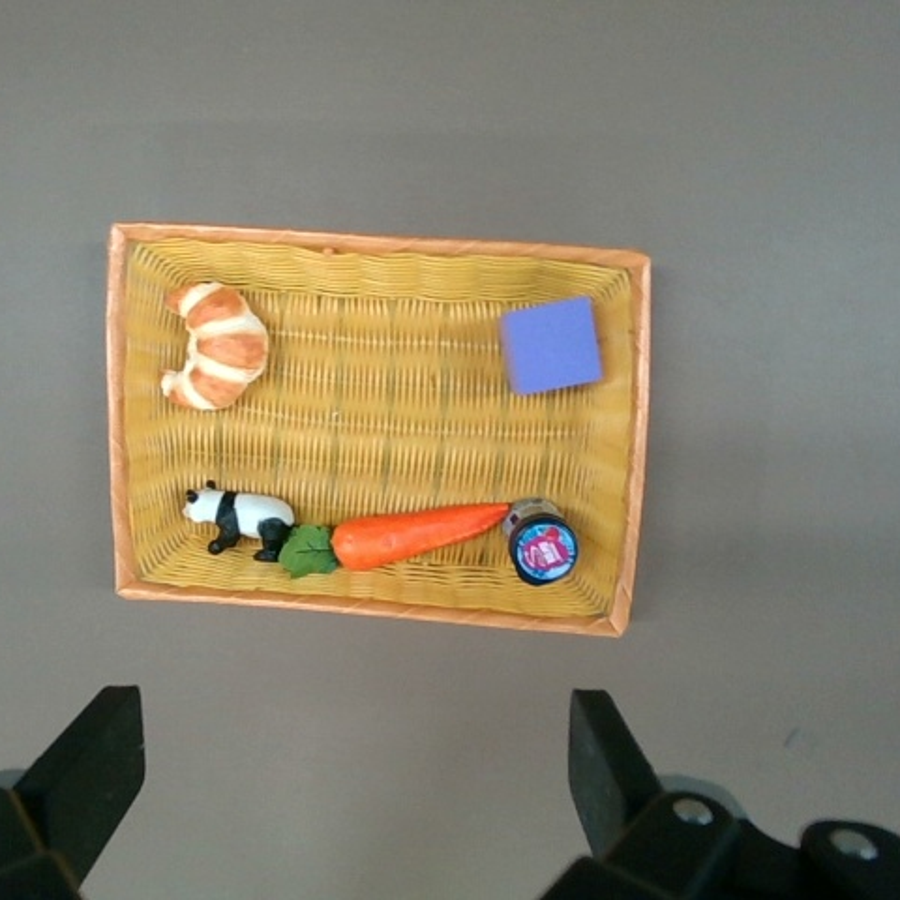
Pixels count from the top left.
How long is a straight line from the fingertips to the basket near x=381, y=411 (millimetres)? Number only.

439

